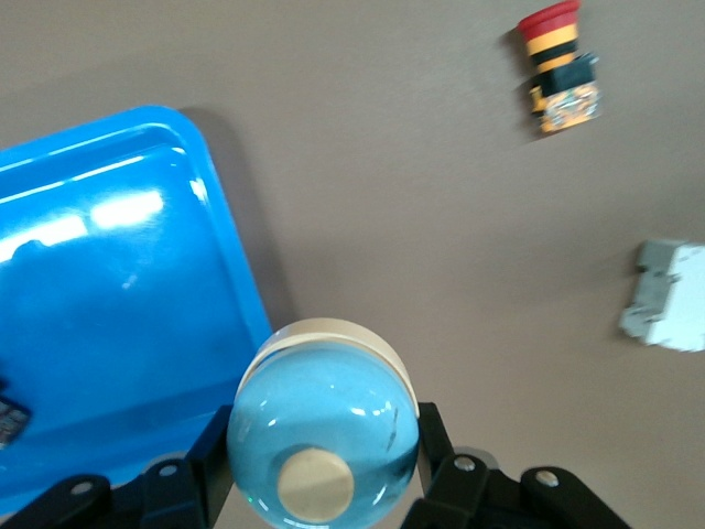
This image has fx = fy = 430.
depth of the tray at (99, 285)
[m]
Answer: 0.337 m.
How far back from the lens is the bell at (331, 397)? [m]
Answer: 0.117 m.
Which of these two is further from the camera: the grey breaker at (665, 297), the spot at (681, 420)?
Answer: The spot at (681, 420).
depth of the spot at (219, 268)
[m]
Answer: 0.334 m.
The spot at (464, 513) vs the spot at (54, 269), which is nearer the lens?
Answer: The spot at (464, 513).
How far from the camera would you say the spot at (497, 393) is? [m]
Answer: 0.360 m.
